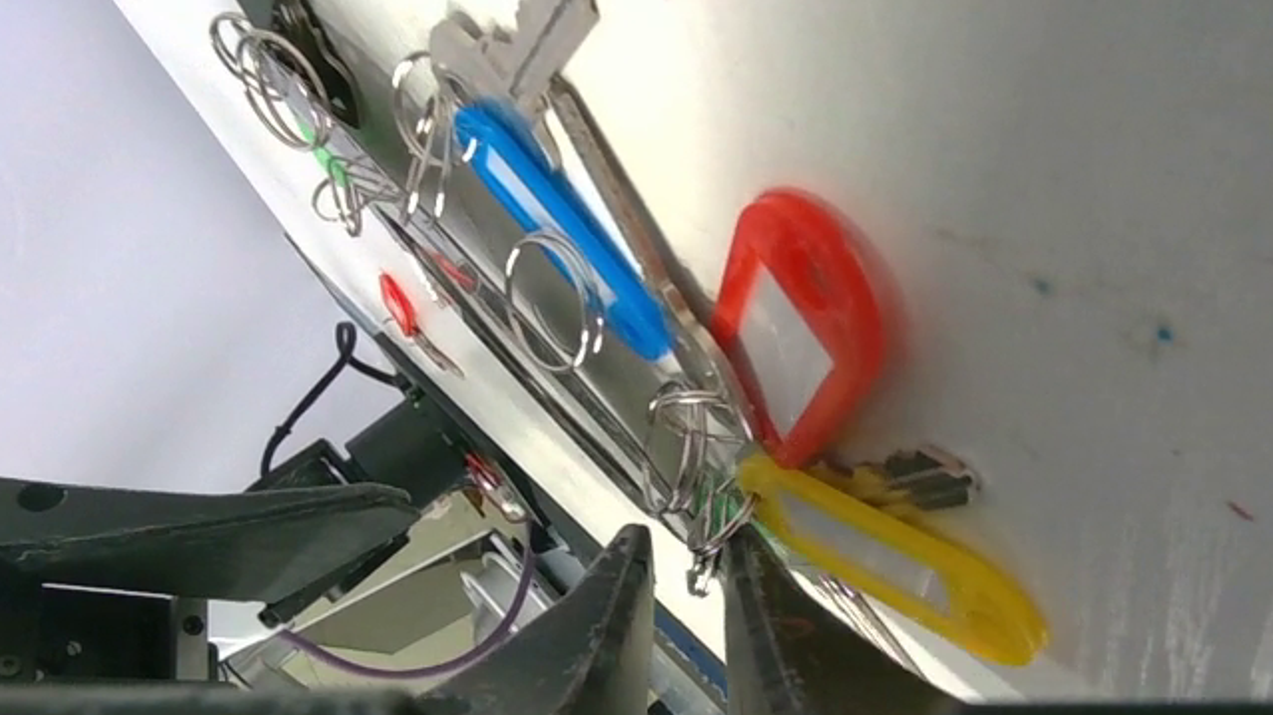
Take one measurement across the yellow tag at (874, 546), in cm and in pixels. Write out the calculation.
Physical span ≈ 4.9 cm
Opposite edges: (738, 470), (1044, 641)
Span in pixels = √((1044 − 738)² + (641 − 470)²) = 351 px
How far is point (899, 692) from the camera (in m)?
0.08
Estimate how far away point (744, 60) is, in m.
0.08
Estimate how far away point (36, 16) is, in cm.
57.3
